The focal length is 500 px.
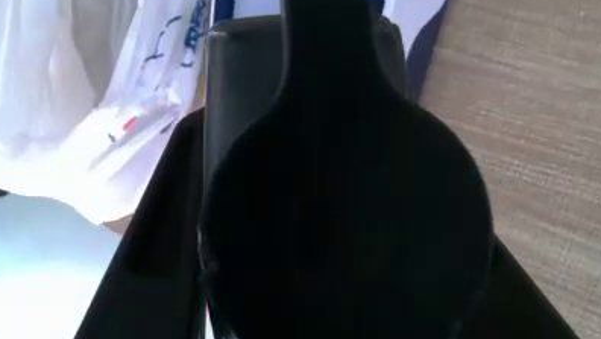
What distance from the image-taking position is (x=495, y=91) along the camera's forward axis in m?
0.25

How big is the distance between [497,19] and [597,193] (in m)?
0.09

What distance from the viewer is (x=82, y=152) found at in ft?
1.03

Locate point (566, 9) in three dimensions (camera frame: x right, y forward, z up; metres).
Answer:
(0.116, 0.230, 0.071)

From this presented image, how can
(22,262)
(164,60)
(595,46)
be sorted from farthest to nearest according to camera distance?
(22,262) → (164,60) → (595,46)

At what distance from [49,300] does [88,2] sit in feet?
5.66

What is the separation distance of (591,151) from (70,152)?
0.29 metres

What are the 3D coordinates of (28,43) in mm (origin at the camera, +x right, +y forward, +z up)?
(-218, 371, 101)

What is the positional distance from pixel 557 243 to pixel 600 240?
0.054 ft

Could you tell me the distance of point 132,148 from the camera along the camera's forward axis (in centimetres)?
32.9

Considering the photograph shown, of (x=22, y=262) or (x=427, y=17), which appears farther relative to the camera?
(x=22, y=262)

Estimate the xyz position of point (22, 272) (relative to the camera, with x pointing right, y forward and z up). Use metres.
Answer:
(-1.101, 1.860, -0.411)

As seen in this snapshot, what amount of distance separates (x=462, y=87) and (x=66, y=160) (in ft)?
0.80

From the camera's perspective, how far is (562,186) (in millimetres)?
240

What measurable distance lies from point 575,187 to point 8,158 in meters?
0.33

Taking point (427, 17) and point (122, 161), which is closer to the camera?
point (427, 17)

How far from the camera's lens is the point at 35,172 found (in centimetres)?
31.5

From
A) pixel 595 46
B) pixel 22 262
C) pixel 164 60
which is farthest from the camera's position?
pixel 22 262

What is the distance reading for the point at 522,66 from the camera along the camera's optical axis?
0.24m

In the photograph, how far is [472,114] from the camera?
0.25 m

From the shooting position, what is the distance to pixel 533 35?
0.778 feet

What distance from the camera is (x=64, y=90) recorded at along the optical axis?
0.38 metres
